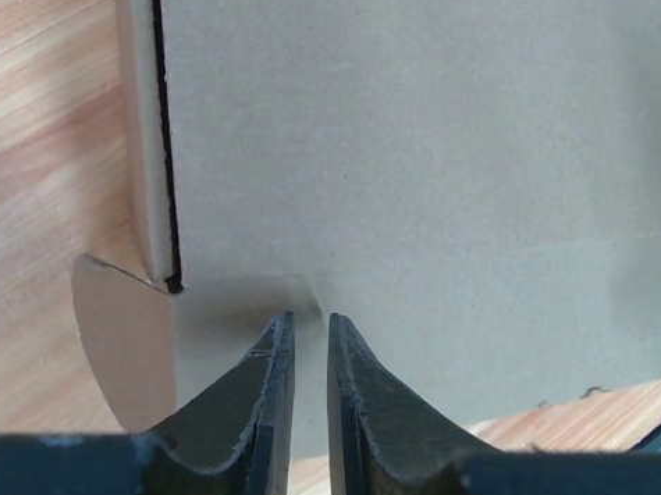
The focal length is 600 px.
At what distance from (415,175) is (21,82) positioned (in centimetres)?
12.4

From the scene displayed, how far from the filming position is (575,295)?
0.630ft

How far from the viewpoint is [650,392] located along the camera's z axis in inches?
12.32

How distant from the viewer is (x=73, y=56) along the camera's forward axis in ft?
0.612

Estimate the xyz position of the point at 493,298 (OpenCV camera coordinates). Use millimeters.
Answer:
(48, 15, 180)

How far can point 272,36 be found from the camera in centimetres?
14.2

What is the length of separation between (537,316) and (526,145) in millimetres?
53

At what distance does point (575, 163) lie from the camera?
0.181 metres

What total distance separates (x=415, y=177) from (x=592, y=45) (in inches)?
2.69

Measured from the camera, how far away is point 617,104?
18.3 cm

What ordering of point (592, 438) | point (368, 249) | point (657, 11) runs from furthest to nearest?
1. point (592, 438)
2. point (657, 11)
3. point (368, 249)

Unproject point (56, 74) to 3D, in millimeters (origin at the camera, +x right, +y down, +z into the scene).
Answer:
(-86, -54, 186)

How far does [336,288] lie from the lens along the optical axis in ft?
0.524

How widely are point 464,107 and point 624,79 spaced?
0.057 meters

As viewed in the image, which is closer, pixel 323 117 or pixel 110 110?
pixel 323 117

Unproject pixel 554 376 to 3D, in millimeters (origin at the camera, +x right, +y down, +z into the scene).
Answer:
(74, 43, 200)

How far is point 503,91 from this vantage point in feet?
0.551

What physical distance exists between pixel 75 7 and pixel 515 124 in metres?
0.138

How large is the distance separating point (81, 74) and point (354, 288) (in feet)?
0.364

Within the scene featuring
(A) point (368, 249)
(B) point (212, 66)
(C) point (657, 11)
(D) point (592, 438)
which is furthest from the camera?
(D) point (592, 438)

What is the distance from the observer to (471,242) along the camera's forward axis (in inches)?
6.81

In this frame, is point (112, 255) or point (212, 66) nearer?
point (212, 66)

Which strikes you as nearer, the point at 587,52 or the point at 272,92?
the point at 272,92
